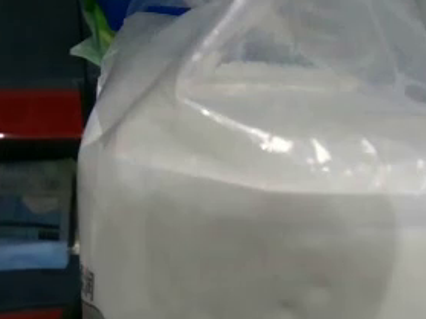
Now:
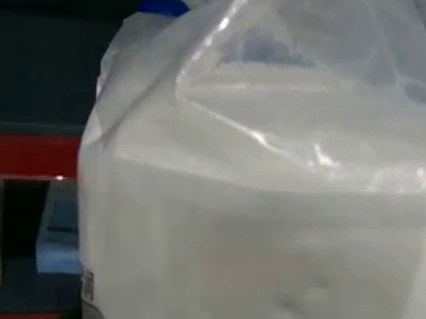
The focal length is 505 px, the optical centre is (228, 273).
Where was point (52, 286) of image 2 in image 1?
[6, 284]
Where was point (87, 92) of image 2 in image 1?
[19, 46]
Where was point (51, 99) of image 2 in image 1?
out of view
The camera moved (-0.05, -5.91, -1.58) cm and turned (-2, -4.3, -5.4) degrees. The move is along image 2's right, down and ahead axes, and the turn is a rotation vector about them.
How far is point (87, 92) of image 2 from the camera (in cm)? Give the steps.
Match in image 1: (19, 46)
Lens distortion: small
Corrected for the turn = (19, 46) rotated by (2, 4.3, 5.4) degrees = (82, 14)
Shift in y = 14 - 92 = -78 px
Pixels from centre = 14 - 273 = -259 px
Depth = (focal length * move down - pixels from centre * move ahead) / shift = (505 * (-5.91) - (-259) * (-1.58)) / (-78) = (-2984.55 - 409.22) / (-78) = -3393.77 / (-78) = 43.5 cm
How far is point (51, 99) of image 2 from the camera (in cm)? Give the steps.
Match in image 1: out of view, so can't triangulate
Estimated depth ≈ 42.3 cm
